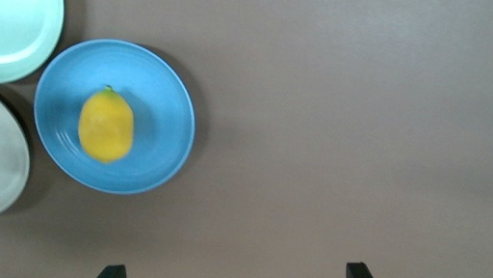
[INFO] camera depth of the blue plate seen at (159, 88) (cm): 46.4
[INFO] the blue plate seen at (159, 88) est. width (cm): 19.7
[INFO] real length of the lemon seen at (107, 125) (cm): 9.1
[INFO] the lemon seen at (107, 125) depth (cm): 42.4
